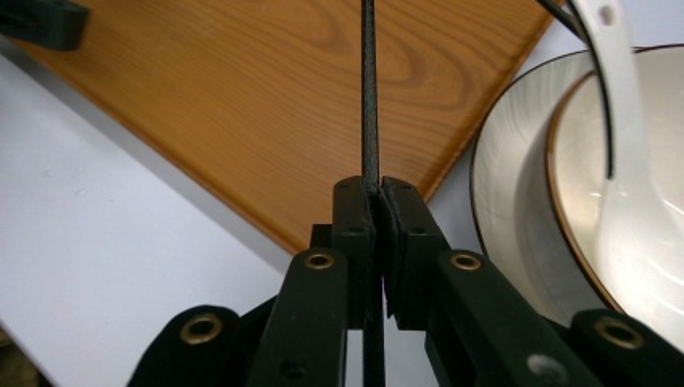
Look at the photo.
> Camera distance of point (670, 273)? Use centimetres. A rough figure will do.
13 centimetres
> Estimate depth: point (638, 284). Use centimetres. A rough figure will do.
12 centimetres
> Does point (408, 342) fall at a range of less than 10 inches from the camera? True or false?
true
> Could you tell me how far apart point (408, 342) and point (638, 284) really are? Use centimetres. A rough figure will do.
9 centimetres
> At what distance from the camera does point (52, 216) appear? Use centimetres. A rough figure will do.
17 centimetres
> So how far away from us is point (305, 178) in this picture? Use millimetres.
175 millimetres
